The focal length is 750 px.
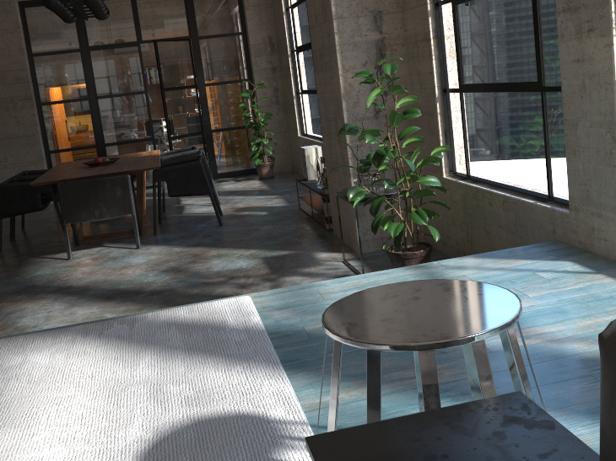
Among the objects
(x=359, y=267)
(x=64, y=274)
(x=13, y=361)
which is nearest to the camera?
(x=13, y=361)

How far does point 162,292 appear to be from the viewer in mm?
5731

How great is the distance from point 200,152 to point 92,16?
2.18 m

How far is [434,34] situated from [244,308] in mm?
2887

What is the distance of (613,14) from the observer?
10.6ft

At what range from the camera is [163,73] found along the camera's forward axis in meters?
11.5

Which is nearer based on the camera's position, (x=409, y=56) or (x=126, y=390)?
(x=126, y=390)

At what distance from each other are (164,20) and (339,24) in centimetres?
672

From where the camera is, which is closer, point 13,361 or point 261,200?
point 13,361

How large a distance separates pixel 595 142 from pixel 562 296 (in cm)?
86

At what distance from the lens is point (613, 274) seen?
10.9 feet

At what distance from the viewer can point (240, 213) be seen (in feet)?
28.9

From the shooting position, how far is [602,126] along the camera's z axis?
3.45 m

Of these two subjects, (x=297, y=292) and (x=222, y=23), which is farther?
(x=222, y=23)

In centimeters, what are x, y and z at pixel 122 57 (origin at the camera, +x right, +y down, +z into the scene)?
(-292, -273, 1178)

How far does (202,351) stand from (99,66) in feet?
31.8

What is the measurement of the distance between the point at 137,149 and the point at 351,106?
22.5 ft

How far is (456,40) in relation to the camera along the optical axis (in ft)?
16.7

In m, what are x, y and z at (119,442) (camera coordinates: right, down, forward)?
(-0.57, 0.64, 2.30)

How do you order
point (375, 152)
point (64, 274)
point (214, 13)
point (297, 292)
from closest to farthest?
point (297, 292), point (375, 152), point (64, 274), point (214, 13)

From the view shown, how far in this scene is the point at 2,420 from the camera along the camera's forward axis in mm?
2563

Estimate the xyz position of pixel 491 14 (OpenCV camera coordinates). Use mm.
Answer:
(1128, -1328, 4524)

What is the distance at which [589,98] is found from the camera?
11.5 ft
